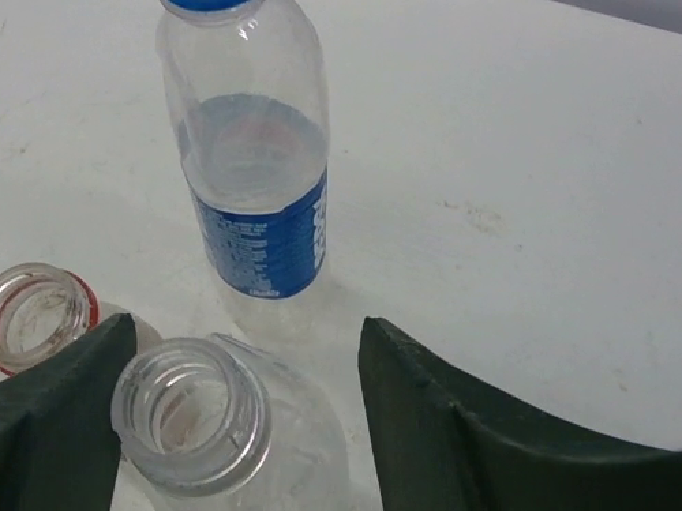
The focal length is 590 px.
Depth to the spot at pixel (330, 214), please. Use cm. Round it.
I'd estimate 37 cm.
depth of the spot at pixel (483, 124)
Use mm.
It's about 410 mm away.
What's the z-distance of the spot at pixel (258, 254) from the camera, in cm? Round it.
It's about 23 cm away.
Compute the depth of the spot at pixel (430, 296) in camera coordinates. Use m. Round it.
0.35 m from the camera.
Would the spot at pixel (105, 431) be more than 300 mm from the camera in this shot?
No.
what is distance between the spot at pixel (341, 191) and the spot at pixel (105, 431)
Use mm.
Roughly 280 mm.
